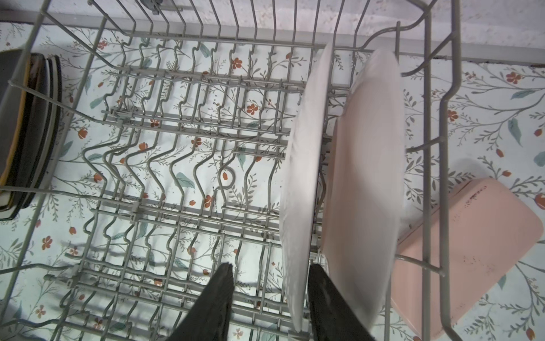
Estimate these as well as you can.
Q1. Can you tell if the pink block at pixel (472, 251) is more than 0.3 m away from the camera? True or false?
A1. False

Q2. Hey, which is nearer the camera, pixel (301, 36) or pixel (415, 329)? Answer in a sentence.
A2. Pixel (415, 329) is nearer the lens.

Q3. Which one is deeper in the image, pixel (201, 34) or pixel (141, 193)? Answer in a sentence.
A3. Pixel (201, 34) is more distant.

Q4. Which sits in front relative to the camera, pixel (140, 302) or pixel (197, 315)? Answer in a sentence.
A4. I'd say pixel (197, 315).

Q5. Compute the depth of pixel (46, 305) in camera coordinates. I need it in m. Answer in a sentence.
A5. Pixel (46, 305) sits about 0.246 m away.

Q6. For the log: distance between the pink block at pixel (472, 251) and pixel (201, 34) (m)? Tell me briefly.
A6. Approximately 0.420 m.

